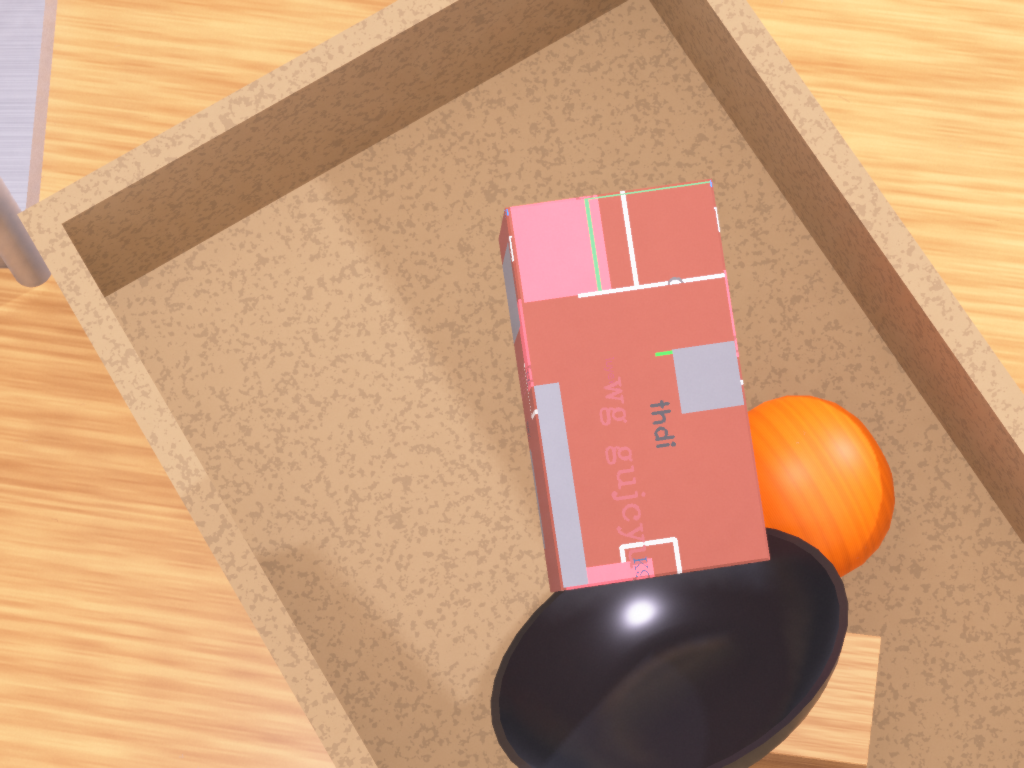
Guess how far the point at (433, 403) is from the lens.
Around 1047 millimeters.
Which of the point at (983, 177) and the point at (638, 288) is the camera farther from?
The point at (983, 177).
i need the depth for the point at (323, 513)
Around 1036 millimeters.
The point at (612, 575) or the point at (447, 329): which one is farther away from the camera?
The point at (447, 329).
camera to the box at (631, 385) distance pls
Around 896 millimeters.
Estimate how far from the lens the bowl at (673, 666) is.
Around 964 millimeters.
